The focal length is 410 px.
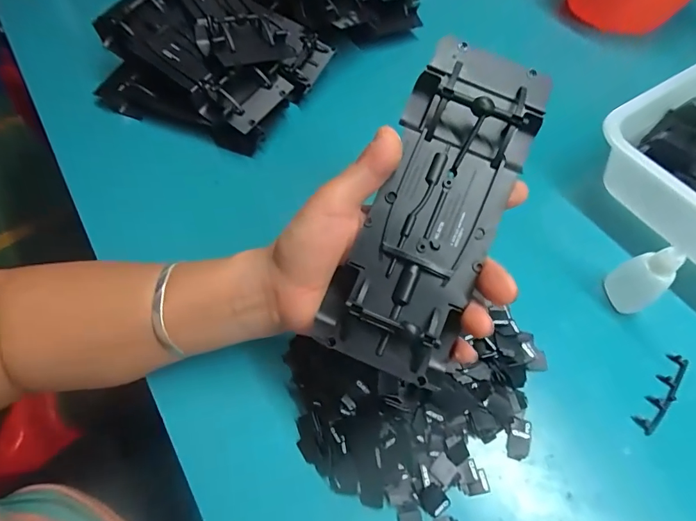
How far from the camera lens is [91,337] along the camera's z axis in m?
0.26

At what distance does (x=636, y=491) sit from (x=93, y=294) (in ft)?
1.20

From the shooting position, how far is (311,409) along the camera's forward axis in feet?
0.88

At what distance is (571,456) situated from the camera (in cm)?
27.1

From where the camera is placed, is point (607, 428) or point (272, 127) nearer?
point (607, 428)

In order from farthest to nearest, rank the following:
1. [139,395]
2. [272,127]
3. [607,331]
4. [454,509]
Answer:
[139,395], [272,127], [607,331], [454,509]

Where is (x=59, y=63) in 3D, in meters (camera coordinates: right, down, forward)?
(-0.443, -0.304, 0.628)

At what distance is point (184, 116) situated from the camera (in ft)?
1.29

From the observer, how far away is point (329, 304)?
23.5 cm

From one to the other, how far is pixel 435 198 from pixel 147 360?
0.693ft

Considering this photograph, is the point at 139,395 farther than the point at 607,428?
Yes

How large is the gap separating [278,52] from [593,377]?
1.278 feet

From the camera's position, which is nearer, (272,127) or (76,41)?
(272,127)

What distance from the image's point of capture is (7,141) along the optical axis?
1330 mm

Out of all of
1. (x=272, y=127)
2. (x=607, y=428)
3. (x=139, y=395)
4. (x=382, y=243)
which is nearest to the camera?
(x=382, y=243)

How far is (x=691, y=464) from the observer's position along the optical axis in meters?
0.27

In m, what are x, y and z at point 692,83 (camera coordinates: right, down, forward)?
(0.305, -0.157, 0.362)

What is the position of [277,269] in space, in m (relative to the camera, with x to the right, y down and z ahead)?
(-0.040, 0.005, 0.235)

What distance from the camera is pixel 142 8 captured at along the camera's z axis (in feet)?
1.28

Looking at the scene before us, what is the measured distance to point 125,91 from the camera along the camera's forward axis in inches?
16.00

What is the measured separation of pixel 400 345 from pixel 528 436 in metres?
0.13

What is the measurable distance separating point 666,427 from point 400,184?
9.81 inches

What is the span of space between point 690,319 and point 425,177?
0.865ft
